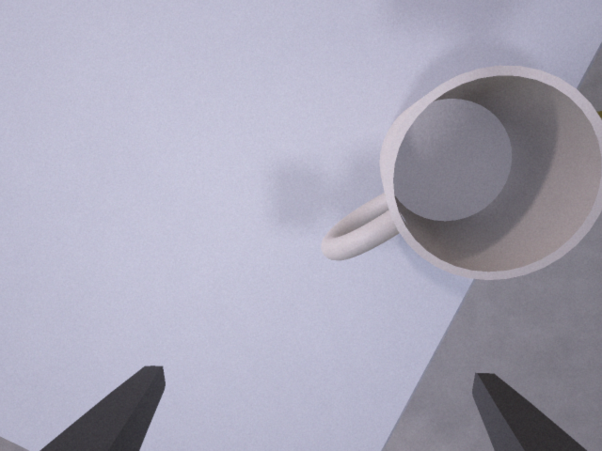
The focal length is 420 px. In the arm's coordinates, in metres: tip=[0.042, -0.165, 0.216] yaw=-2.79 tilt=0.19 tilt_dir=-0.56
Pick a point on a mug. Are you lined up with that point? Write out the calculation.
Mug: pixel (484, 176)
Spot straight below the gripper: (344, 255)
Error right in the picture ≈ 0.073 m
Error up in the picture ≈ 0.049 m
Picture right, in the arm's axes = (cos(yaw), sin(yaw)) = (cos(-2.79), sin(-2.79)) = (-0.939, -0.344)
Picture up, in the arm's axes = (-sin(yaw), cos(yaw)) = (0.344, -0.939)
Move = error right × picture right + error up × picture up = 0.073 × (-0.939, -0.344) + 0.049 × (0.344, -0.939) = (-0.052, -0.071) m
Goal = tip + move = (0.042, -0.165) + (-0.052, -0.071) = (-0.010, -0.236) m
Length of the move = √((-0.052)² + (-0.071)²) = 0.088 m
Lined up (within 0.02 m)? 0.088 ≥ 0.02, so no
